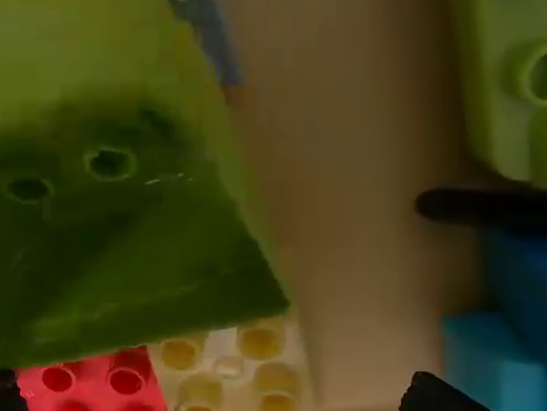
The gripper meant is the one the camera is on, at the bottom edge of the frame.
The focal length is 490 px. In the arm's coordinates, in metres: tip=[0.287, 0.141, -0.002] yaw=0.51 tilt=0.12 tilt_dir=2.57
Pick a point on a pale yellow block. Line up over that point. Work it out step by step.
Pale yellow block: at (234, 384)
Spot straight below the gripper: (213, 370)
Error right in the image ≈ 0.004 m
Error up in the image ≈ -0.003 m
Image right, in the arm's axes = (cos(yaw), sin(yaw)) = (cos(0.51), sin(0.51)) = (0.873, 0.488)
Image up, in the arm's axes = (-sin(yaw), cos(yaw)) = (-0.488, 0.873)
Move = error right × image right + error up × image up = 0.004 × (0.873, 0.488) + (-0.003) × (-0.488, 0.873) = (0.005, -0.001) m
New position = tip + move = (0.287, 0.141) + (0.005, -0.001) = (0.292, 0.140) m
Length of the move = √(0.005² + (-0.001)²) = 0.005 m
Already lined up (within 0.02 m)? 0.005 < 0.02, so yes
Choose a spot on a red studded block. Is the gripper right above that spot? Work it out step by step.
Red studded block: at (89, 393)
Spot straight below the gripper: (213, 370)
Error right in the image ≈ -0.030 m
Error up in the image ≈ -0.013 m
Image right, in the arm's axes = (cos(yaw), sin(yaw)) = (cos(0.51), sin(0.51)) = (0.873, 0.488)
Image up, in the arm's axes = (-sin(yaw), cos(yaw)) = (-0.488, 0.873)
Move = error right × image right + error up × image up = -0.030 × (0.873, 0.488) + (-0.013) × (-0.488, 0.873) = (-0.020, -0.026) m
New position = tip + move = (0.287, 0.141) + (-0.020, -0.026) = (0.267, 0.115) m
Length of the move = √((-0.020)² + (-0.026)²) = 0.033 m
Lined up (within 0.02 m)? 0.033 ≥ 0.02, so no
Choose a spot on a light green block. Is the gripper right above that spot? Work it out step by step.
Light green block: at (526, 46)
Spot straight below the gripper: (213, 370)
Error right in the image ≈ 0.047 m
Error up in the image ≈ 0.065 m
Image right, in the arm's axes = (cos(yaw), sin(yaw)) = (cos(0.51), sin(0.51)) = (0.873, 0.488)
Image up, in the arm's axes = (-sin(yaw), cos(yaw)) = (-0.488, 0.873)
Move = error right × image right + error up × image up = 0.047 × (0.873, 0.488) + 0.065 × (-0.488, 0.873) = (0.009, 0.080) m
New position = tip + move = (0.287, 0.141) + (0.009, 0.080) = (0.296, 0.221) m
Length of the move = √(0.009² + 0.080²) = 0.081 m
Lined up (within 0.02 m)? 0.081 ≥ 0.02, so no
